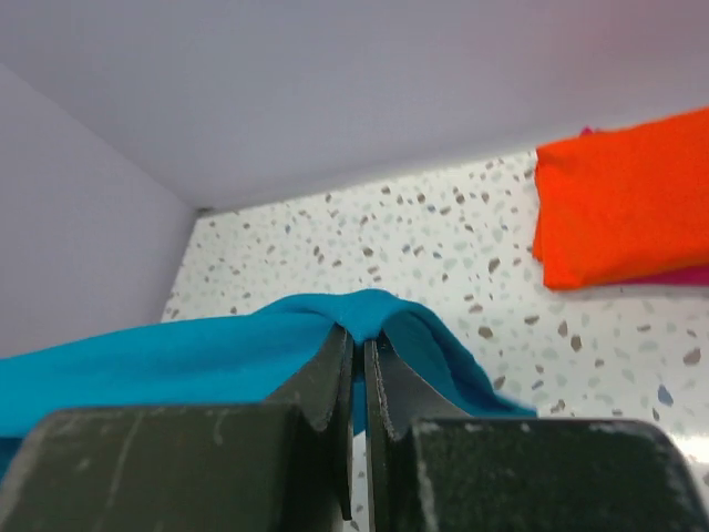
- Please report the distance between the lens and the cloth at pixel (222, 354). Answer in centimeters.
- 17.3 cm
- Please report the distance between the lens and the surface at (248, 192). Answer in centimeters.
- 97.4 cm
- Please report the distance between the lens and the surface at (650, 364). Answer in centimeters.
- 48.7 cm
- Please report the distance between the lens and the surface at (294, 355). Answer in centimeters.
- 16.7 cm
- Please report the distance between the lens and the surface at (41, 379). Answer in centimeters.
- 20.2 cm
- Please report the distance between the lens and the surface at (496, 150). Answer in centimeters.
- 72.6 cm
